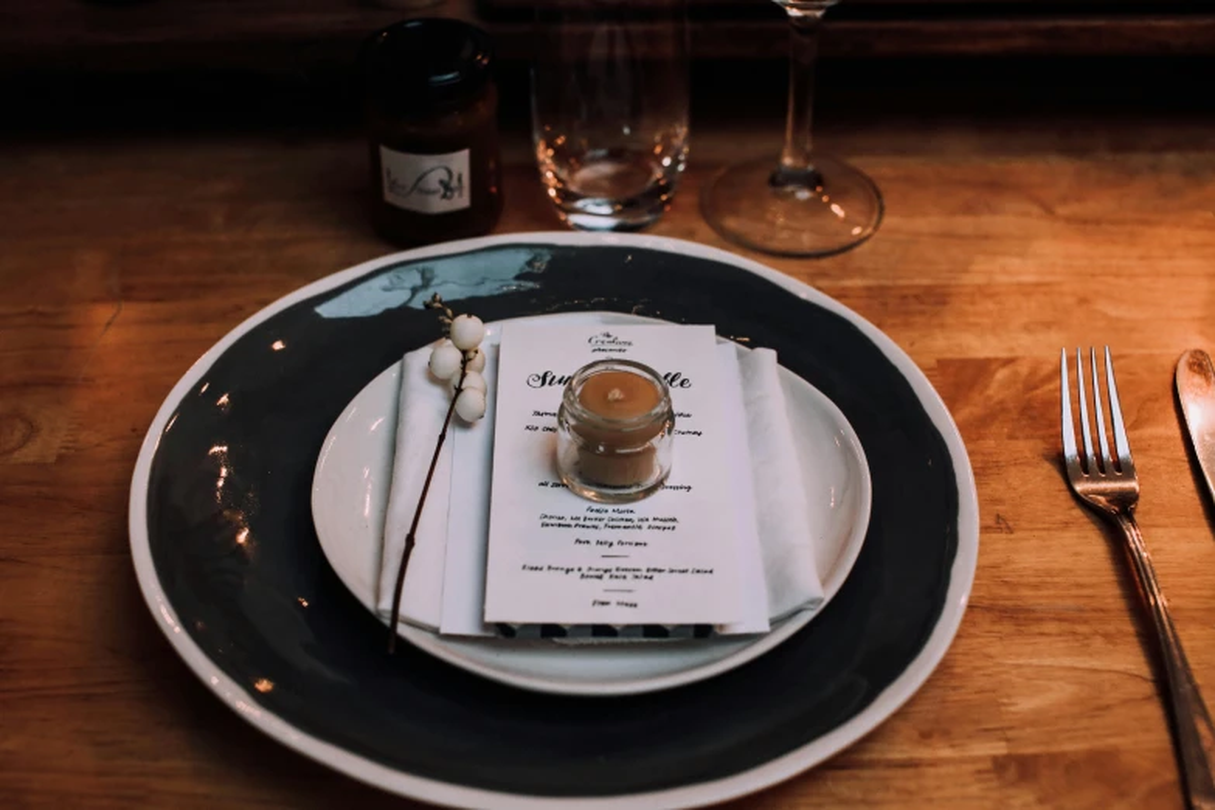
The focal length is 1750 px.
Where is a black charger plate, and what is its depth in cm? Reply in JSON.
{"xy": [447, 713], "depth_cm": 57.2}
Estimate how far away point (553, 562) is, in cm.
60.2
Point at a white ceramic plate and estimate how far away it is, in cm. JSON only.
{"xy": [550, 661], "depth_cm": 58.4}
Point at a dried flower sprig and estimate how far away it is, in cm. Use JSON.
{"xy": [466, 405], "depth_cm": 65.0}
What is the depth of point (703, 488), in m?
0.63
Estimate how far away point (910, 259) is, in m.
0.81
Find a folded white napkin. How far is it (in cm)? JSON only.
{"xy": [433, 525], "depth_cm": 61.8}
